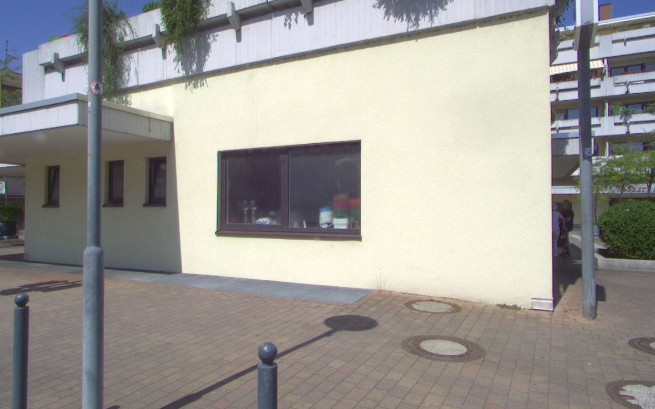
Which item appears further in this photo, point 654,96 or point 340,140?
point 654,96

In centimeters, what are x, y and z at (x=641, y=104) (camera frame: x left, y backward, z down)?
(-2246, -3192, -690)

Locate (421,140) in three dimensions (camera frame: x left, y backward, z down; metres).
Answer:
(-1.41, -6.52, -0.93)

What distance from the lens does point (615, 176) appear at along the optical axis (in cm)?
1647

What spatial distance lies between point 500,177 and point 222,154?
16.3ft

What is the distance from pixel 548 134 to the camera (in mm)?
5845

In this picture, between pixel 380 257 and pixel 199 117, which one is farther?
pixel 199 117

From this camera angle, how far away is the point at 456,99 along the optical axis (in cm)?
633

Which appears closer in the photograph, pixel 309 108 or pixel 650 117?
pixel 309 108

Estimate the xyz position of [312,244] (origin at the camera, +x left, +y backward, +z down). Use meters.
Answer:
(0.26, -7.26, 0.65)

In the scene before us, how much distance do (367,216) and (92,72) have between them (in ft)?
16.2

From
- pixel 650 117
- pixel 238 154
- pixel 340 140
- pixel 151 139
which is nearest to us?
pixel 340 140

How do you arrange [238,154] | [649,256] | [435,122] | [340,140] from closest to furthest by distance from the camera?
[435,122] → [340,140] → [238,154] → [649,256]

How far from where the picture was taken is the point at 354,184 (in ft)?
23.2

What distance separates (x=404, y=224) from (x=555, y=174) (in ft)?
6.88

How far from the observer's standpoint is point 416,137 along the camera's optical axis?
6564mm

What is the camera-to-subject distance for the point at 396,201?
21.9 ft

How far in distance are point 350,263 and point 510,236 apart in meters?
2.38

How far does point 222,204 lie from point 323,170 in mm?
2190

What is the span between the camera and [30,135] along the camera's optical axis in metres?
8.01

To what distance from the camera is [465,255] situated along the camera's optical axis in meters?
6.24

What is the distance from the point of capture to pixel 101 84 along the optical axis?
2.50 m

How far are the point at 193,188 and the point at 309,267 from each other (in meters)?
2.96
